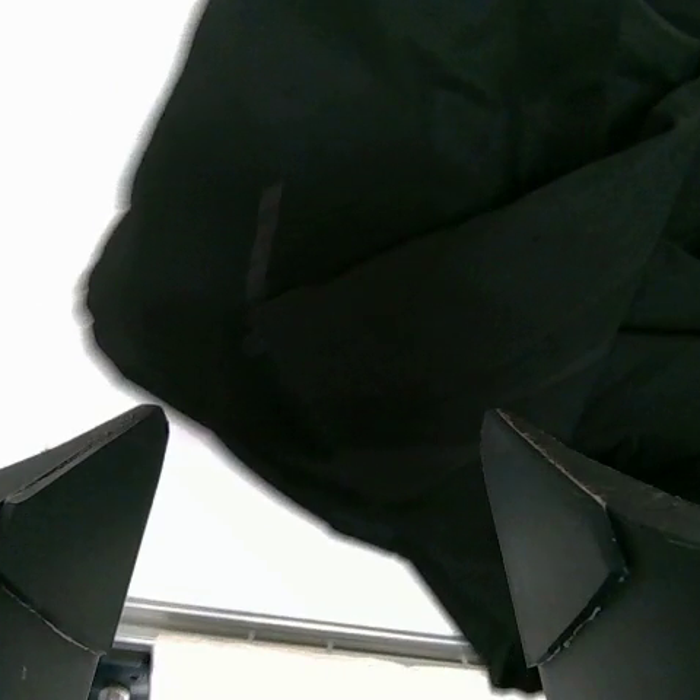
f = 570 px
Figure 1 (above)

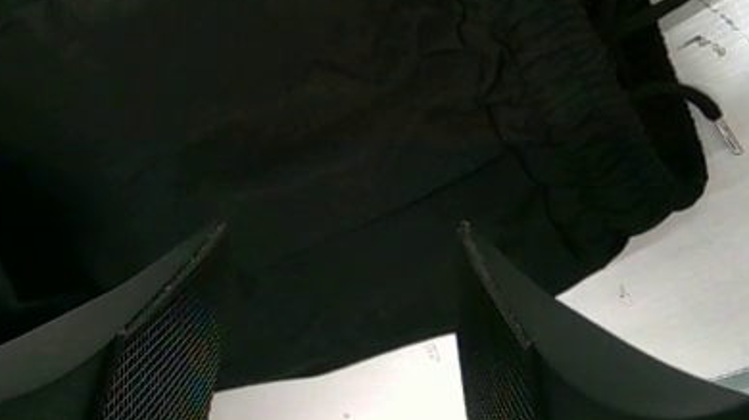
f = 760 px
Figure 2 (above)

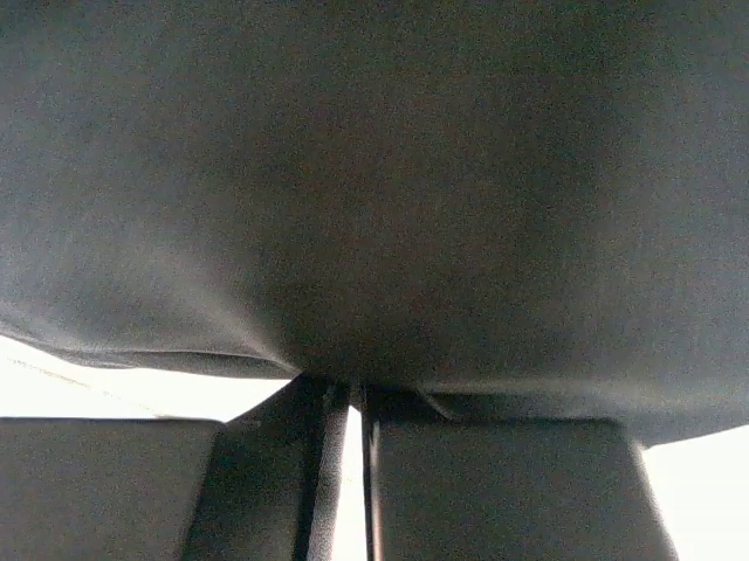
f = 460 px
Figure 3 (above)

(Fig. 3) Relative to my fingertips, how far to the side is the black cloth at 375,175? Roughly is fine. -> 6 millimeters to the right, more or less.
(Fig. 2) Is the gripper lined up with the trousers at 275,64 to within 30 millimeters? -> No
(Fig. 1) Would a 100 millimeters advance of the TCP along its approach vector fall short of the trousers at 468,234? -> No
